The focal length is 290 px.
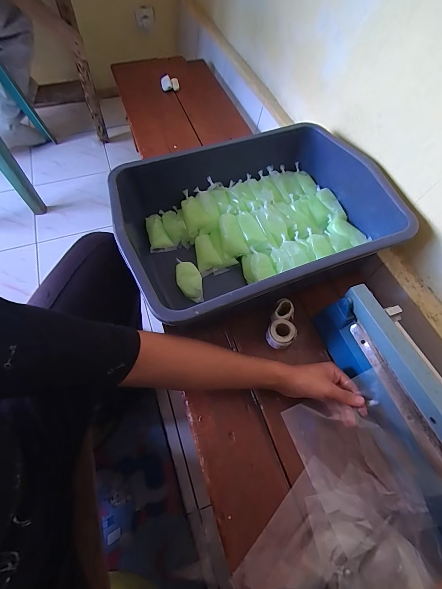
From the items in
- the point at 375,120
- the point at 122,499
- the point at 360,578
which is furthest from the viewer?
the point at 122,499

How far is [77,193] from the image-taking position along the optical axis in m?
1.142

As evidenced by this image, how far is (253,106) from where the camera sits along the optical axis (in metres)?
1.134

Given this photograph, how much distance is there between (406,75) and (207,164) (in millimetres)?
377

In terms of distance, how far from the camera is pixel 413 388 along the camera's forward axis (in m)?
0.403

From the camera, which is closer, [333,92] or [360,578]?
[360,578]

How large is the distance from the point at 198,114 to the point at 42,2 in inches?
20.52

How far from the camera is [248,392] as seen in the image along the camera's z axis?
1.657ft

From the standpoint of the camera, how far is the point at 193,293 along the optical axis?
0.552 m

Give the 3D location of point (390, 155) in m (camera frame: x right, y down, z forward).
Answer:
(0.336, -0.276, 0.580)

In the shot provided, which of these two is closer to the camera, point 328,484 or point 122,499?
point 328,484

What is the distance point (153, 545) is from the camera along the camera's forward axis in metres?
0.612

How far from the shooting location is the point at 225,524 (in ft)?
1.365

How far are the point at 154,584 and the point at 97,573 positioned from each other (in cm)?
15.1

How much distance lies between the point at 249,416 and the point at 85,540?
0.357m

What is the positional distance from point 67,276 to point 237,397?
13.65 inches

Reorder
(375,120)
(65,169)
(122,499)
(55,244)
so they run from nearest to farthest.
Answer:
(375,120) → (122,499) → (55,244) → (65,169)

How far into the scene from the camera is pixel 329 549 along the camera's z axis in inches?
15.63

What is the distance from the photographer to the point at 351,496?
1.397ft

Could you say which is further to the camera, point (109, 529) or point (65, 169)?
point (65, 169)

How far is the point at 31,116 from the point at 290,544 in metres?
1.551

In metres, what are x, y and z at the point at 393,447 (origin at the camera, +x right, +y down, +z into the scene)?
(0.246, 0.219, 0.417)

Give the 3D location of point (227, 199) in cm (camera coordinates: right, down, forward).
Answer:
(1.3, -21.1, 64.8)
